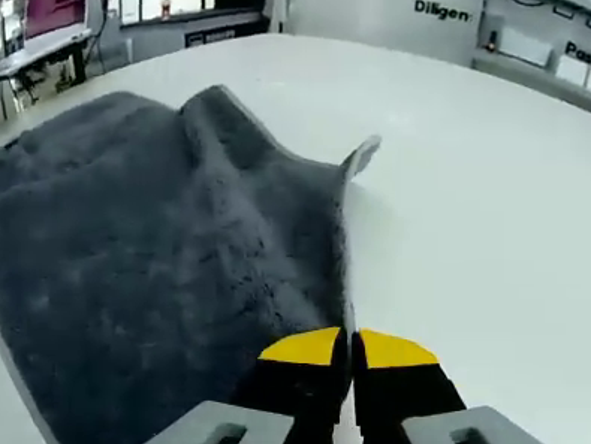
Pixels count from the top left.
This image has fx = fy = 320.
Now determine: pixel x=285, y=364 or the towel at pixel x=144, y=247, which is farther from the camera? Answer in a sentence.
Comparing how far pixel x=285, y=364 and the towel at pixel x=144, y=247 are from the camera, the farther is the towel at pixel x=144, y=247.
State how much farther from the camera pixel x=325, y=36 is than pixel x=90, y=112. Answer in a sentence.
The depth gap between pixel x=90, y=112 and the farther pixel x=325, y=36 is 198.9 centimetres.
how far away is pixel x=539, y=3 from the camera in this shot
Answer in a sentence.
The estimated depth of pixel x=539, y=3 from the camera is 139.6 centimetres.
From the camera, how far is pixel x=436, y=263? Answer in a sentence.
The camera depth at pixel x=436, y=263 is 21.2 centimetres.
